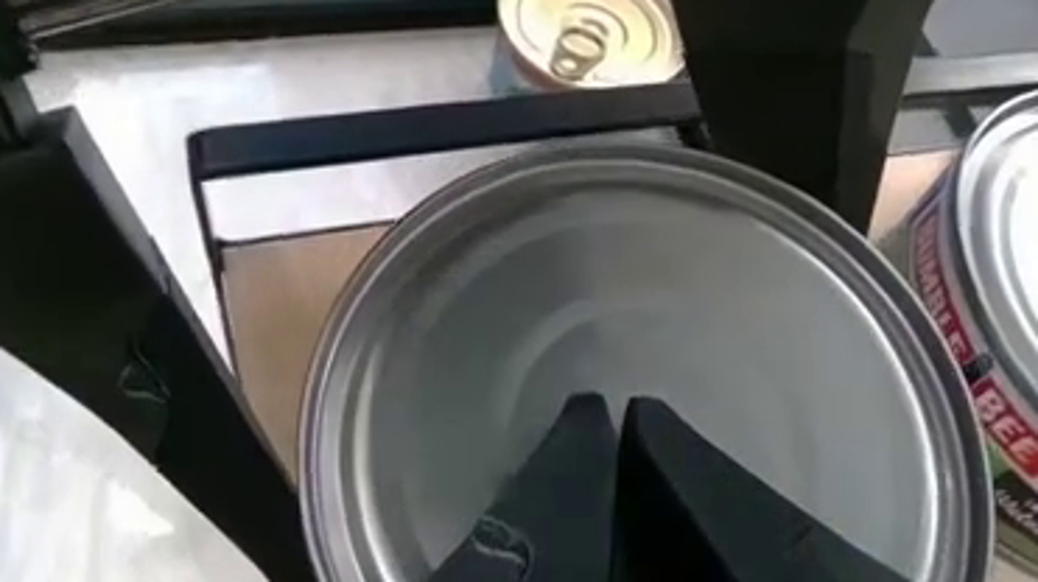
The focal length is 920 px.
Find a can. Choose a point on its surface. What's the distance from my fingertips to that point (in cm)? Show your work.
Where the fingertips would meet: pixel (634, 460), depth ≈ 10.9 cm
Can: pixel (616, 272), depth ≈ 11.6 cm
Ahead = object depth - fingertip depth = 11.6 - 10.9 = 0.7 cm
Right of the fingertips ≈ -0.2 cm
Down from the fingertips ≈ -2.3 cm
Total distance = sqrt(ahead^2 + right^2 + down^2) = sqrt(0.7^2 + (-0.2)^2 + (-2.3)^2) = 2.4 cm
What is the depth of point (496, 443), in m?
0.107
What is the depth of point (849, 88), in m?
0.123
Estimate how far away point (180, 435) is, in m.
0.096
